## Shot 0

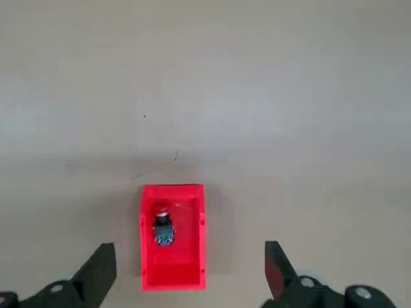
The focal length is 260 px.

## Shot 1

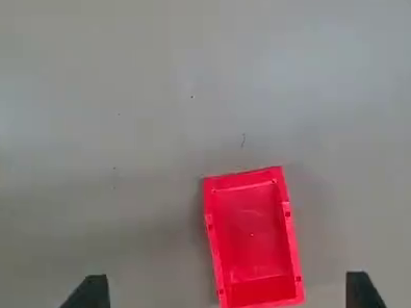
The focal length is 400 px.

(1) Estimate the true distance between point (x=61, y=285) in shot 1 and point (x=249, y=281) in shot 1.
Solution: 0.283 m
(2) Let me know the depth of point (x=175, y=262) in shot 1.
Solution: 0.619 m
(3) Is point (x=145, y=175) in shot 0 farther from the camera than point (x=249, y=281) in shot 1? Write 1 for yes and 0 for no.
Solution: 0
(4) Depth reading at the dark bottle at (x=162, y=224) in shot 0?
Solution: 0.477 m
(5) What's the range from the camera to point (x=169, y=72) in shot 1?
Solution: 0.586 m
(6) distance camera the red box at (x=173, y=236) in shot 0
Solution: 0.487 m
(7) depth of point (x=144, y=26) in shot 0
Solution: 0.480 m
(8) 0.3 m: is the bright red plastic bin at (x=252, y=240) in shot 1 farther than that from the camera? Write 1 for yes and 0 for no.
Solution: 1
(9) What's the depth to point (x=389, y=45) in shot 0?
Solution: 0.502 m
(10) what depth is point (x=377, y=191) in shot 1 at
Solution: 0.572 m
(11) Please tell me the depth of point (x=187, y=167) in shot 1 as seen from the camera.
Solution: 0.600 m
